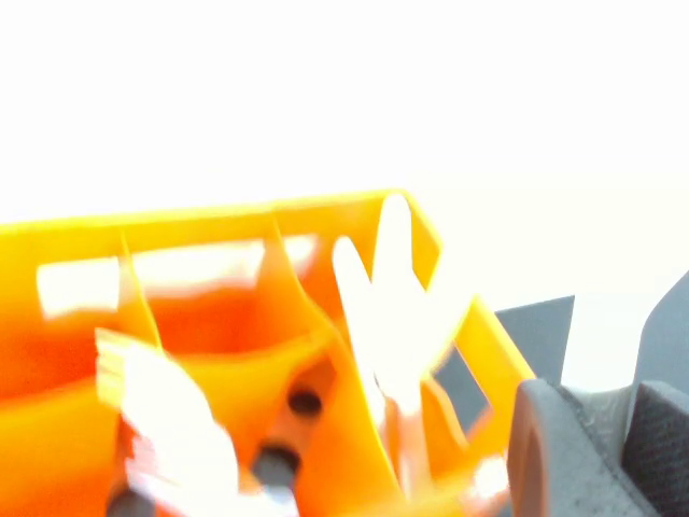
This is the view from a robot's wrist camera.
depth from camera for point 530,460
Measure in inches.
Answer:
The camera is 3.8 inches from point 530,460.
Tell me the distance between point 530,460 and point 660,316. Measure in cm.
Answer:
About 52.2 centimetres, straight-line.
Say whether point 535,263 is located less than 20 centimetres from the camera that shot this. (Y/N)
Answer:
N.
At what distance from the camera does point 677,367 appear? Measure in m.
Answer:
The depth is 0.518 metres.
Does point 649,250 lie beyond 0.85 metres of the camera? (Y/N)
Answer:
N.
